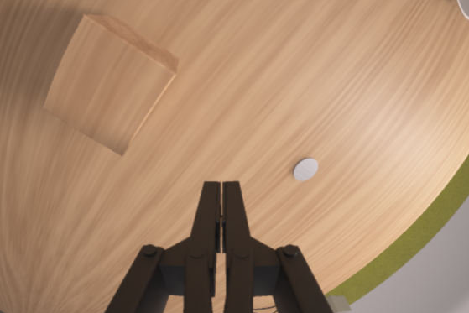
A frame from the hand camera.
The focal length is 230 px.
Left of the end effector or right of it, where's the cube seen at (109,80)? Going by the photo, left.
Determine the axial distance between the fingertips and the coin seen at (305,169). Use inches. Approximately 2.9 inches.
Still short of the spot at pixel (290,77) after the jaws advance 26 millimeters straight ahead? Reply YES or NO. YES.
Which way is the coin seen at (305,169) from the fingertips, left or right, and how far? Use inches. 2.8 inches to the right, more or less.
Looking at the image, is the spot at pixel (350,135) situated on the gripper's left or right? Right, no doubt.
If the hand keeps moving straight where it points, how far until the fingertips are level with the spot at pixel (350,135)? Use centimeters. Roughly 7.9 centimeters.
